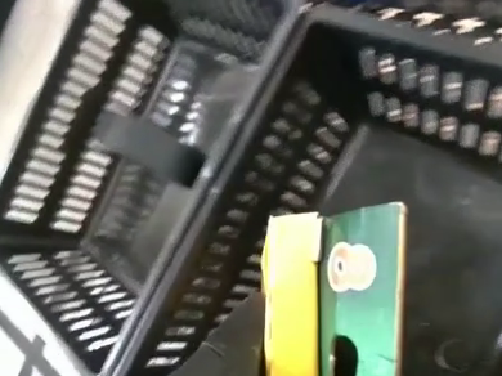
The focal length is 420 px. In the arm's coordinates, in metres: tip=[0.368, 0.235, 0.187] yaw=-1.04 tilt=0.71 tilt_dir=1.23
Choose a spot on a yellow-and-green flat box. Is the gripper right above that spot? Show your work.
Yellow-and-green flat box: at (334, 319)
Where the gripper would land: (353, 307)
Gap right in the image: about 0.025 m, after correcting for the viewing angle (in raw pixels, the point is left of the landing spot)
Gap up in the image: about -0.002 m
Image right, in the arm's axes = (cos(yaw), sin(yaw)) = (cos(-1.04), sin(-1.04)) = (0.506, -0.862)
Image up, in the arm's axes = (-sin(yaw), cos(yaw)) = (0.862, 0.506)
Move = gap right * image right + gap up * image up = 0.025 * (0.506, -0.862) + (-0.002) * (0.862, 0.506) = (0.011, -0.023) m
Target = tip + move = (0.368, 0.235) + (0.011, -0.023) = (0.379, 0.212) m
Distance to move = sqrt(0.011^2 + (-0.023)^2) = 0.025 m
Lined up (within 0.02 m)? 0.025 >= 0.02, so no
